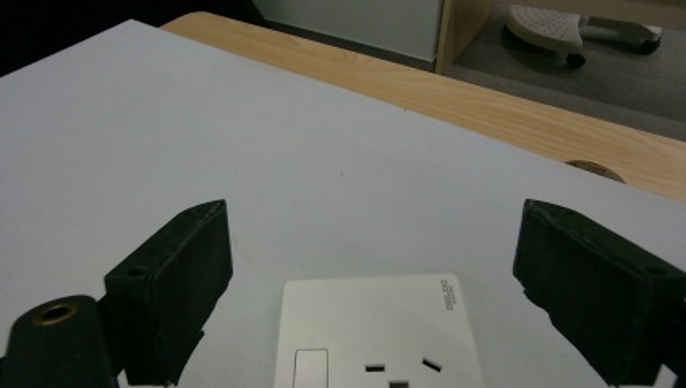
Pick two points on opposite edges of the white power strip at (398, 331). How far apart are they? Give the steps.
True size ≈ 8.2 cm
Opposite edges: (280, 331), (470, 331)
Size in pixels = 470 - 280 = 190 px
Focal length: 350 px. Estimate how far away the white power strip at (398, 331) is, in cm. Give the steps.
Depth = focal length × true size / size in pixels = 350 × 8.2 / 190 = 15.1 cm
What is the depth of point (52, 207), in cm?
24.7
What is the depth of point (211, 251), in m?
0.085
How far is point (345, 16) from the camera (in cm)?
144.8
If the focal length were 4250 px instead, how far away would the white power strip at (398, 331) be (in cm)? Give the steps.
Depth = focal length × true size / size in pixels = 4250 × 8.2 / 190 = 183.4 cm
